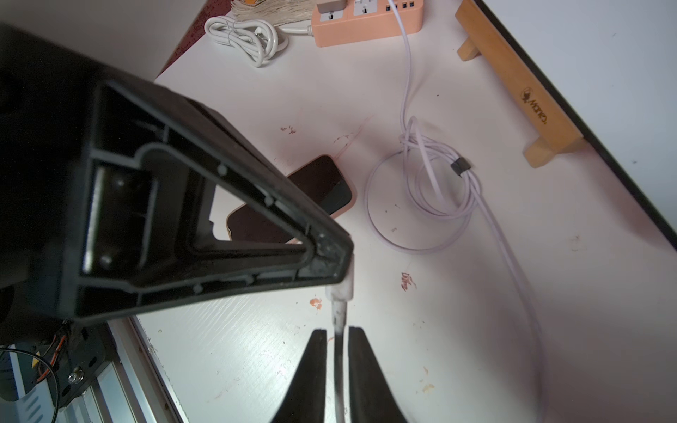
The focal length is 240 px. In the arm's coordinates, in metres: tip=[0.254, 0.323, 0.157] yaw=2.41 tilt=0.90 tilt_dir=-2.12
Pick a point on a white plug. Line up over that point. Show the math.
White plug: at (342, 288)
Going straight down, the gripper lands at: (369, 330)
Error right in the image ≈ 0.007 m (measured in the arm's xy plane; from this camera angle, the point appears left of the landing spot)
Error up in the image ≈ 0.018 m
Image right, in the arm's axes = (cos(yaw), sin(yaw)) = (cos(2.41), sin(2.41)) = (-0.744, 0.668)
Image up, in the arm's axes = (-sin(yaw), cos(yaw)) = (-0.668, -0.744)
Move = error right × image right + error up × image up = 0.007 × (-0.744, 0.668) + 0.018 × (-0.668, -0.744) = (-0.017, -0.009) m
Target = tip + move = (0.254, 0.323) + (-0.017, -0.009) = (0.237, 0.314) m
Length of the move = √((-0.017)² + (-0.009)²) = 0.019 m
Lined up before the move (within 0.02 m)? 0.019 < 0.02, so yes
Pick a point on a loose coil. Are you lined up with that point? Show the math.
Loose coil: at (413, 249)
Going straight down, the gripper lands at: (369, 330)
Error right in the image ≈ 0.048 m
Error up in the image ≈ 0.070 m
Image right, in the arm's axes = (cos(yaw), sin(yaw)) = (cos(2.41), sin(2.41)) = (-0.744, 0.668)
Image up, in the arm's axes = (-sin(yaw), cos(yaw)) = (-0.668, -0.744)
Move = error right × image right + error up × image up = 0.048 × (-0.744, 0.668) + 0.070 × (-0.668, -0.744) = (-0.082, -0.020) m
Target = tip + move = (0.254, 0.323) + (-0.082, -0.020) = (0.172, 0.303) m
Length of the move = √((-0.082)² + (-0.020)²) = 0.084 m
Lined up (within 0.02 m)? 0.084 ≥ 0.02, so no
